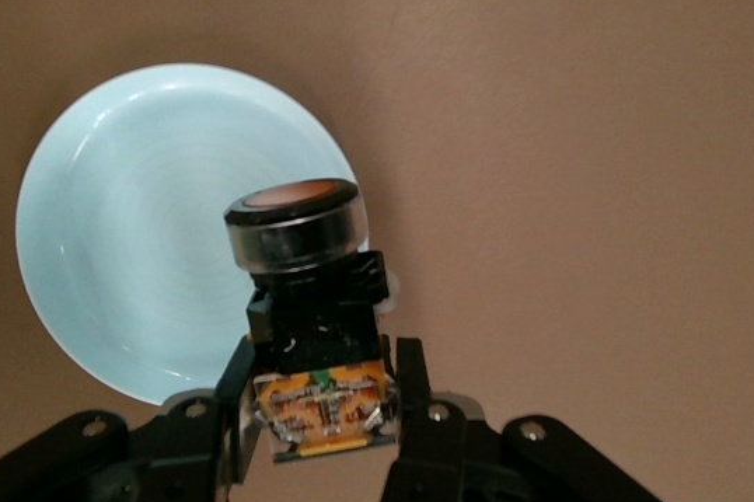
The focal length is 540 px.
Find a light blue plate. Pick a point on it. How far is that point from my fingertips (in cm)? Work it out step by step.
Where the fingertips would meet: pixel (334, 370), depth ≈ 16.4 cm
Light blue plate: pixel (135, 283), depth ≈ 30.1 cm
Forward = object depth - fingertip depth = 30.1 - 16.4 = 13.7 cm
Right of the fingertips ≈ -12.1 cm
Down from the fingertips ≈ 0.2 cm
Total distance = √(forward² + right² + down²) = √(13.7² + (-12.1)² + 0.2²) = 18.3 cm
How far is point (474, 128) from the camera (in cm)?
29.4
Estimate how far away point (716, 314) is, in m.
0.308
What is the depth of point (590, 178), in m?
0.297
